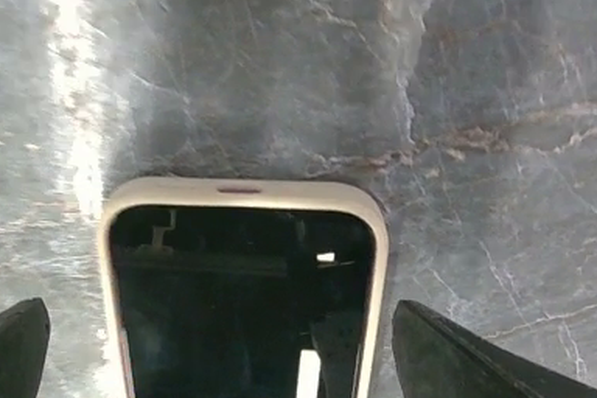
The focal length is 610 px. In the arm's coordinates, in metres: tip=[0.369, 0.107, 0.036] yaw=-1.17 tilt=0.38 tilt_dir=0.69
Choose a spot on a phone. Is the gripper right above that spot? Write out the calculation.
Phone: pixel (244, 285)
Spot straight below the gripper: (225, 265)
Error right in the picture ≈ 0.005 m
Error up in the picture ≈ -0.006 m
Picture right, in the arm's axes = (cos(yaw), sin(yaw)) = (cos(-1.17), sin(-1.17)) = (0.390, -0.921)
Picture up, in the arm's axes = (-sin(yaw), cos(yaw)) = (0.921, 0.390)
Move = error right * picture right + error up * picture up = 0.005 * (0.390, -0.921) + (-0.006) * (0.921, 0.390) = (-0.004, -0.007) m
Goal = tip + move = (0.369, 0.107) + (-0.004, -0.007) = (0.365, 0.100) m
Length of the move = sqrt((-0.004)^2 + (-0.007)^2) = 0.008 m
Lined up (within 0.02 m)? 0.008 < 0.02, so yes
